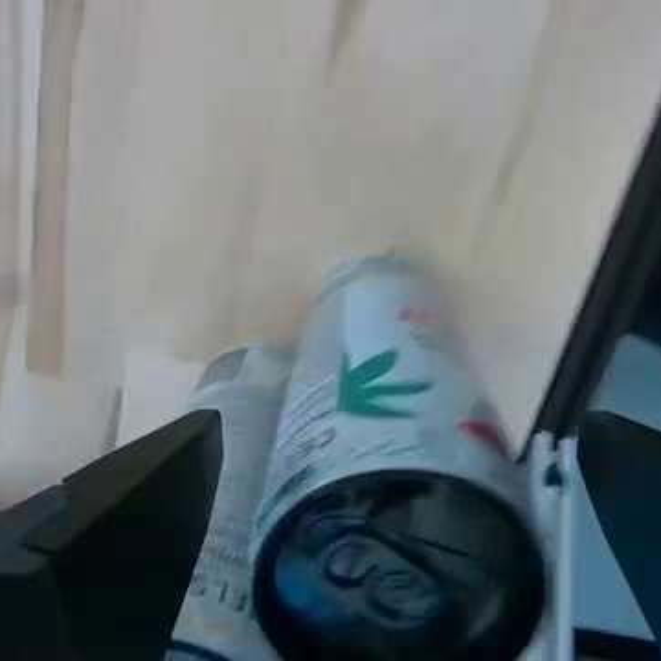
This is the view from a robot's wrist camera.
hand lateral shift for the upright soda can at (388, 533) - left: 0.4 centimeters
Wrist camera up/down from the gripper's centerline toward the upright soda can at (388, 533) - down
